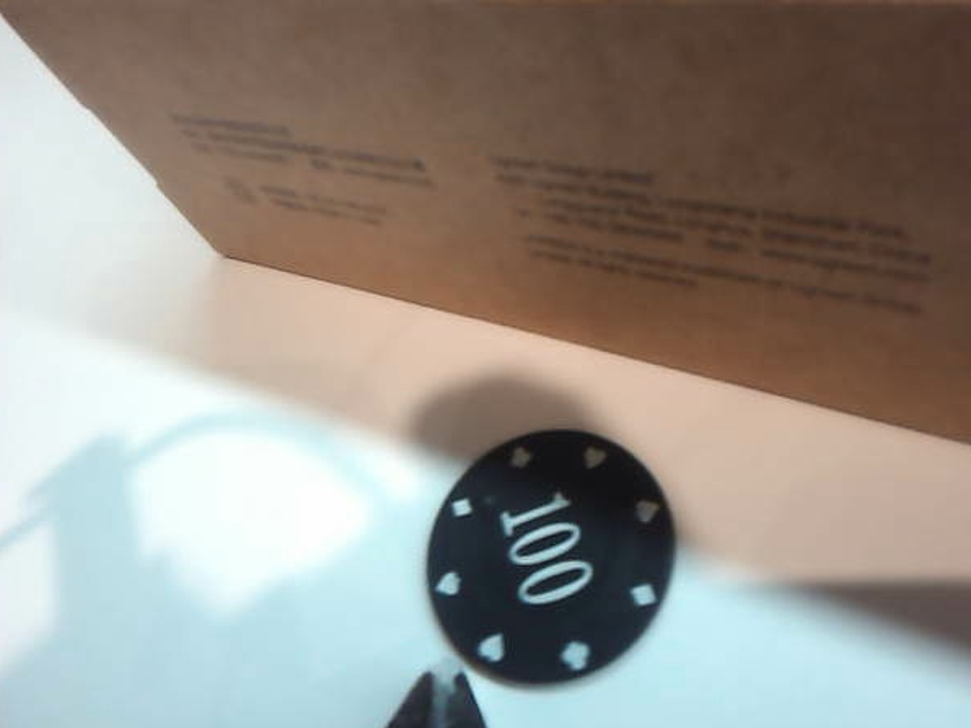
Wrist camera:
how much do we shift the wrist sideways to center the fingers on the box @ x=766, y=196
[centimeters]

Best guess: 3.7 centimeters to the right.

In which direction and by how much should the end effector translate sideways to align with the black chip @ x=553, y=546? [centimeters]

1.5 centimeters to the right.

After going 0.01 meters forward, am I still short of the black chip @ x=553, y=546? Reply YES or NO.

YES

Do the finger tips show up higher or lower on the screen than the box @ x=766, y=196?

The finger tips are lower in the picture.

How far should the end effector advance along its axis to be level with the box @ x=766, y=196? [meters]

Estimated 0.020 meters.

